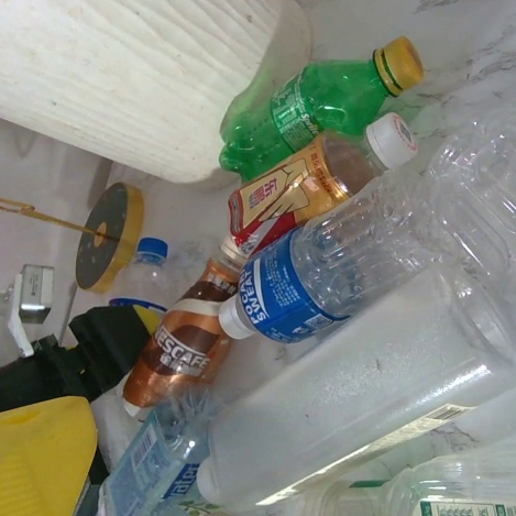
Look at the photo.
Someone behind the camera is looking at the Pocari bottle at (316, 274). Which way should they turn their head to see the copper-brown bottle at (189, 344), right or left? left
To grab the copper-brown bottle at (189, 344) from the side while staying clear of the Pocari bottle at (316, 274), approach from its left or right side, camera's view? left
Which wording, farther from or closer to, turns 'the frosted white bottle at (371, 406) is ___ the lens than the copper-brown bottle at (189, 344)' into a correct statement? closer to
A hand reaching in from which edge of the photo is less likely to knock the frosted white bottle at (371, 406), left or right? left
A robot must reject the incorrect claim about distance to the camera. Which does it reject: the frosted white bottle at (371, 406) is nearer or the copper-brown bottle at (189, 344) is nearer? the copper-brown bottle is nearer
